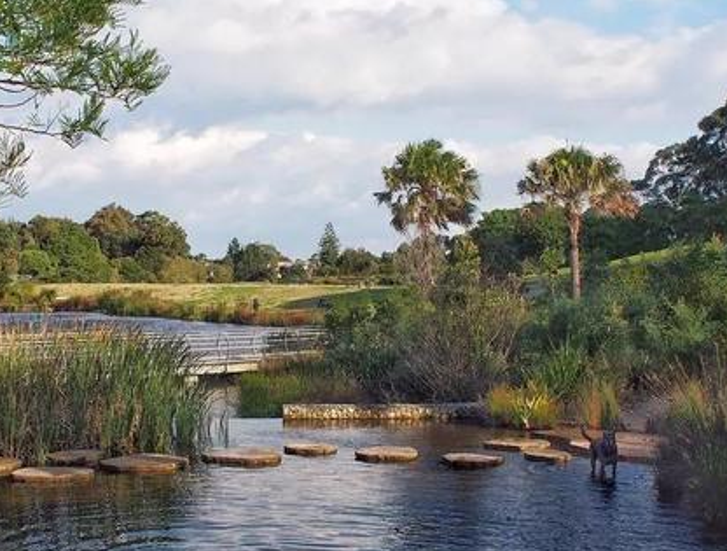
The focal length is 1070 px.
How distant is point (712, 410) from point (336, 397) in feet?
38.4

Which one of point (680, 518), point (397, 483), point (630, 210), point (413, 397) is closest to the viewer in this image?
point (680, 518)

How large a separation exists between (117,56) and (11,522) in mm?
6456

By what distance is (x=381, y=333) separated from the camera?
2522 centimetres

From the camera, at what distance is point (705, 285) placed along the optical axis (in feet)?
78.2

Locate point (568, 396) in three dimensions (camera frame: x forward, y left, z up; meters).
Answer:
(20.15, -3.82, -2.24)

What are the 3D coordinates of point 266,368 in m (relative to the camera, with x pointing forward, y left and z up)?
(27.25, 2.47, -2.36)

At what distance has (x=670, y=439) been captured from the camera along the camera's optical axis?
43.5 feet

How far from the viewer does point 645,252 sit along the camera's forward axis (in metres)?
54.5

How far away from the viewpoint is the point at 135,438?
1522 centimetres

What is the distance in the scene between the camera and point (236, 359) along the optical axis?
29.6 metres

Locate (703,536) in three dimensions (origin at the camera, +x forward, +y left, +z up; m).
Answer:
(10.74, -3.34, -2.56)

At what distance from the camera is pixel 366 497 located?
12.6 m

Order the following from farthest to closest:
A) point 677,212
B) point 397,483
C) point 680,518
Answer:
point 677,212, point 397,483, point 680,518

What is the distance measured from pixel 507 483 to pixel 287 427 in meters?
6.97

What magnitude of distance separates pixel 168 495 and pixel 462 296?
39.8 ft

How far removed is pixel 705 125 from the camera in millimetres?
63312

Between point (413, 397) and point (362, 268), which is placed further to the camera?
point (362, 268)

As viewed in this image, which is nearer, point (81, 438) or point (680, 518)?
point (680, 518)

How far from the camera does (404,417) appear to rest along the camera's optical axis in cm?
2093

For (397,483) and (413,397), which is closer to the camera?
(397,483)

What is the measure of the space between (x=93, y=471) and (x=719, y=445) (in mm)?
7584

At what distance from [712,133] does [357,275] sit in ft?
88.0
